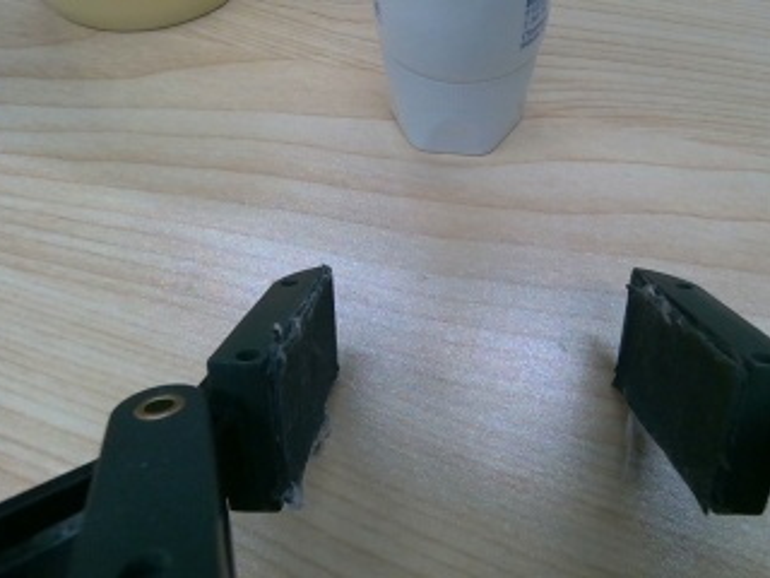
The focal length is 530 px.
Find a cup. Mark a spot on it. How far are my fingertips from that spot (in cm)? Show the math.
Where the fingertips would meet: at (478, 319), depth ≈ 11.2 cm
Cup: at (460, 44), depth ≈ 10.6 cm
Forward = object depth − fingertip depth = 10.6 − 11.2 = -0.6 cm
Right of the fingertips ≈ -0.4 cm
Down from the fingertips ≈ -5.6 cm
Straight-line distance = √(forward² + right² + down²) = √((-0.6)² + (-0.4)² + (-5.6)²) = 5.6 cm
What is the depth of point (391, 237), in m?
0.12
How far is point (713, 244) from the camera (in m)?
0.12
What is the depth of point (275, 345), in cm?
6.9
